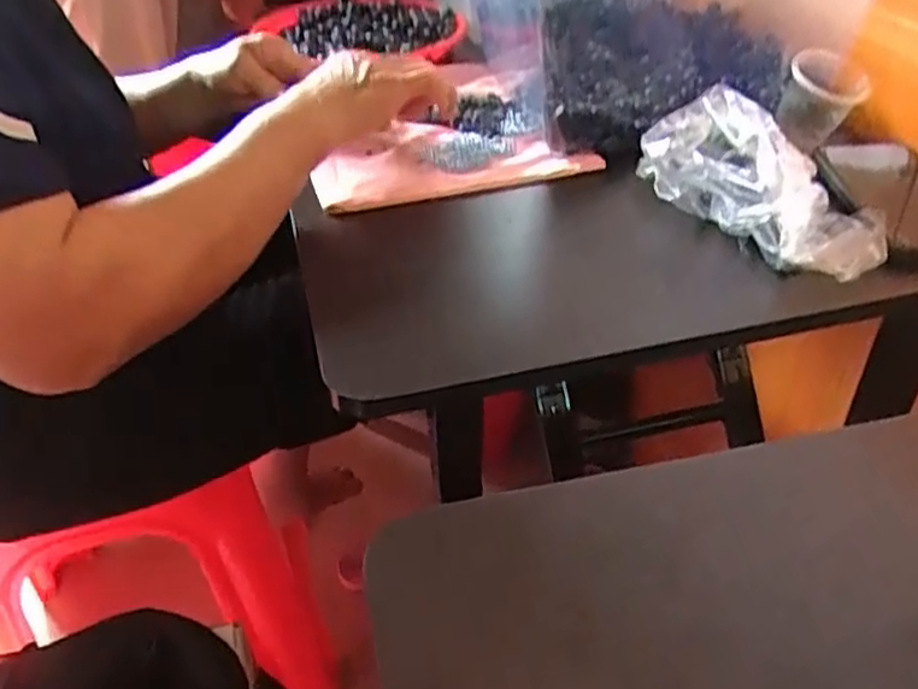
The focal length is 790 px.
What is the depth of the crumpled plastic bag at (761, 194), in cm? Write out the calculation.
Edges: (657, 122), (884, 262)
True size ≈ 19.5 cm
Size in the image = √((884 − 657)² + (262 − 122)²) = 267 px
Distance = focal length × true size ÷ size in the image = 790 × 19.5 ÷ 267 = 57.7 cm
